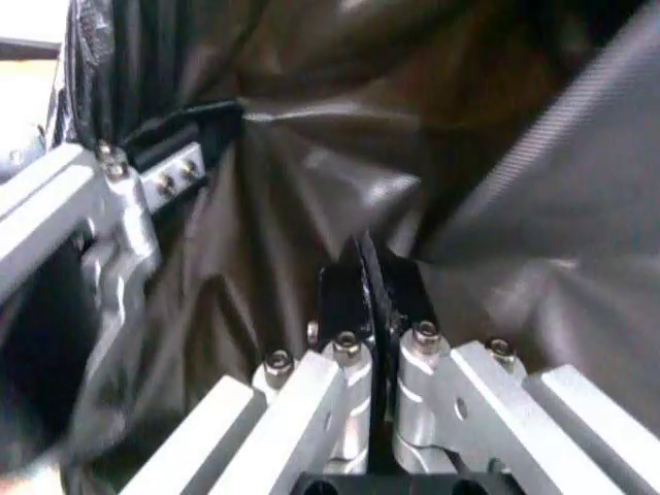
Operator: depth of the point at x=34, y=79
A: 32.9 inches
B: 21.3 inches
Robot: B
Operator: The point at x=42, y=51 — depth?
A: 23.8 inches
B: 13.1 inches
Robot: A
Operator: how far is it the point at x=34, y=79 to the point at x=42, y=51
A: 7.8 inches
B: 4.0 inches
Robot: B
